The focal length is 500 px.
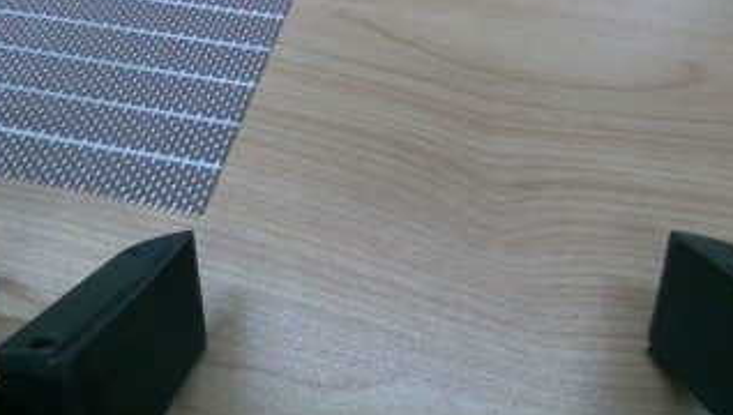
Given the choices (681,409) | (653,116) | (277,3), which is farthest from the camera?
(277,3)

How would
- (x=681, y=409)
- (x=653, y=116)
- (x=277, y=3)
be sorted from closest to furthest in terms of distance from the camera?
(x=681, y=409) < (x=653, y=116) < (x=277, y=3)

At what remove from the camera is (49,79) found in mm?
134

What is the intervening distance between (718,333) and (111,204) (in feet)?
0.392

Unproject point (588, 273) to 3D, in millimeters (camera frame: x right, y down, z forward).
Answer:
(47, 14, 104)

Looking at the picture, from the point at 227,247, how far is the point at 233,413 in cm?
3.4

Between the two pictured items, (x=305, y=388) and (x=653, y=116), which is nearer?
(x=305, y=388)

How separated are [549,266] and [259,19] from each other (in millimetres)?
102

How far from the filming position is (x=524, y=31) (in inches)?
5.43

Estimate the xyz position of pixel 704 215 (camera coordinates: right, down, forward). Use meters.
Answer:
(0.076, 0.002, 0.109)

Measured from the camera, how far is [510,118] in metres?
0.124

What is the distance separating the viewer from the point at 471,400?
0.092 metres

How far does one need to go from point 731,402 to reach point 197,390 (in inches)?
3.48

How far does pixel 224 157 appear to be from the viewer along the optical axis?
12.0 centimetres

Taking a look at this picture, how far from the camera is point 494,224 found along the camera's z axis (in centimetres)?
11.0

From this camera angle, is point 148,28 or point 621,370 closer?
point 621,370

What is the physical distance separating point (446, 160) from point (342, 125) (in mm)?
27

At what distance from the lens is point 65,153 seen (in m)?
0.122

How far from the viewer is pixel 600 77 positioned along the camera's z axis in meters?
0.129

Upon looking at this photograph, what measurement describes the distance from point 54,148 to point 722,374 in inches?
5.62

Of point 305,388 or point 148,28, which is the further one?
point 148,28

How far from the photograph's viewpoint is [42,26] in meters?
0.143

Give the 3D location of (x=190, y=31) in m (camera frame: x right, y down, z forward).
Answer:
(-0.048, -0.049, 0.141)
